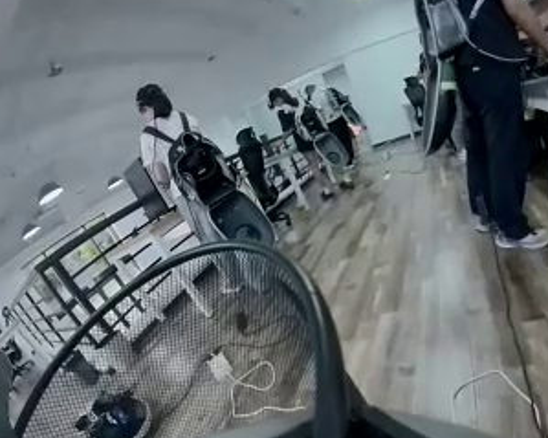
Q1. Could you check which is nearer to the camera, the spot at pixel (504, 394) or the spot at pixel (437, 140)?
A1. spot at pixel (504, 394)

Q2. nearer the camera? the spot at pixel (303, 149) or the spot at pixel (209, 90)
A2. spot at pixel (303, 149)

Q3. How far away does the spot at pixel (541, 176) sit from the point where this was shot, in m? Number only.
A3. 1.52

Q4. how far past the spot at pixel (495, 103) is the spot at pixel (407, 17), depth-wise
[m] Number only.
A4. 3.37

Q5. If you measured straight from the spot at pixel (541, 176) to the spot at pixel (209, 90) with a ruler, what would you get, in m? Number only.
A5. 5.27

Q6. Calculate the distance from the spot at pixel (303, 149) to the spot at pixel (407, 17). [m] Number only.
A6. 3.51

Q7. If you measured straight from the spot at pixel (495, 103) to the spot at pixel (437, 140) with a ruler, what would you get, in m? Number only.
A7. 0.32

